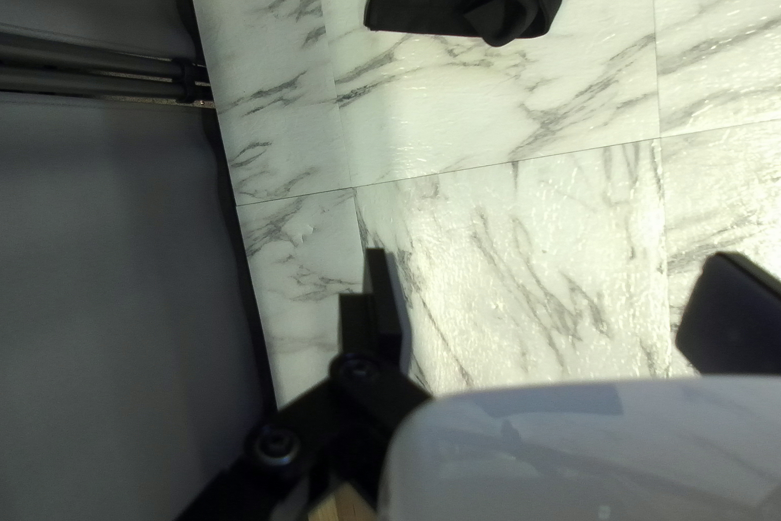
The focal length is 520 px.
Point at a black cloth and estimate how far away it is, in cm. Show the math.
Location: (499, 20)
Opposite edges: (364, 23), (551, 23)
Size in pixels = 551 − 364 = 187 px
True size ≈ 18.3 cm
Distance = focal length × true size ÷ size in pixels = 520 × 18.3 ÷ 187 = 50.9 cm
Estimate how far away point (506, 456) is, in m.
0.067
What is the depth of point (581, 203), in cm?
52.7
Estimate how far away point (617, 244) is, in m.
0.525
